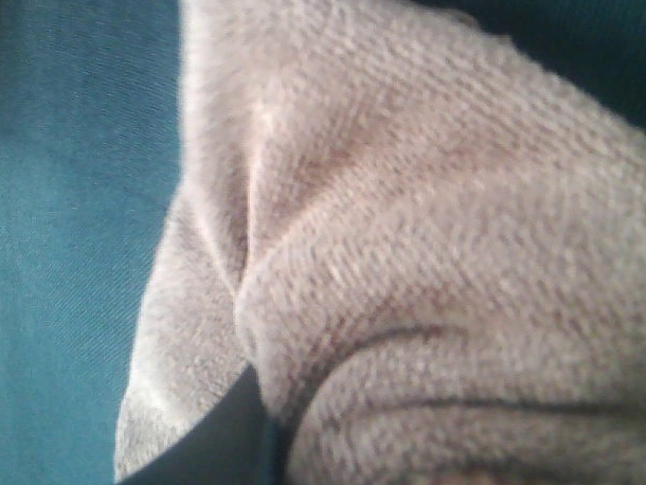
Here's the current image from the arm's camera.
the point at 120,194 z distance from camera (m)	0.177
the point at 157,154 depth (from camera) (m)	0.164
the point at 36,147 to the point at 66,18 dist (m)	0.050
the point at 66,18 distance to camera (m)	0.179
